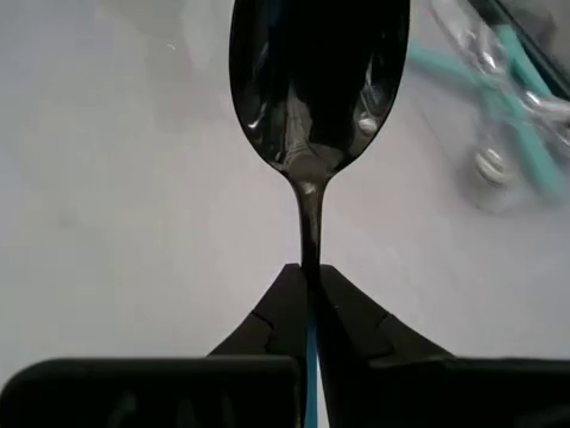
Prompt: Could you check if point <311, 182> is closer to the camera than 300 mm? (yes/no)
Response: Yes.

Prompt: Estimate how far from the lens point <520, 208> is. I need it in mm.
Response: About 359 mm.

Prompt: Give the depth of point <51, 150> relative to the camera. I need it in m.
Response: About 0.333 m.

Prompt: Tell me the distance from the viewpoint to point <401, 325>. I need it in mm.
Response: About 71 mm.

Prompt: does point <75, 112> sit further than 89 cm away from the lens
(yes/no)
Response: No.

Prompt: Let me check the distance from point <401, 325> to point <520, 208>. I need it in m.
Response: About 0.348 m.

